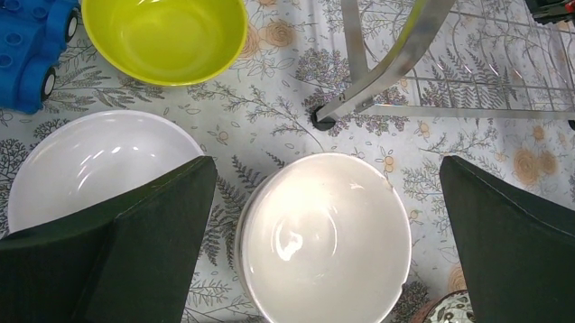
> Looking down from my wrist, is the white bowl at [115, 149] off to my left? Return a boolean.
true
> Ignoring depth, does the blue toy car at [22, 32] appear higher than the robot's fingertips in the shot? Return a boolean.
True.
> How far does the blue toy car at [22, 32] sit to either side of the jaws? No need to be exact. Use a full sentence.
Lining my fingers up with the blue toy car at [22, 32] takes a sideways move of 205 millimetres to the left.
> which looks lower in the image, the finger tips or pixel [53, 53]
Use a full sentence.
The finger tips are lower in the image.
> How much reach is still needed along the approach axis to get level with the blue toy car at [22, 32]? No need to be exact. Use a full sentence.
Looking down the gripper's axis, the fingertips are behind the blue toy car at [22, 32] by 121 millimetres.
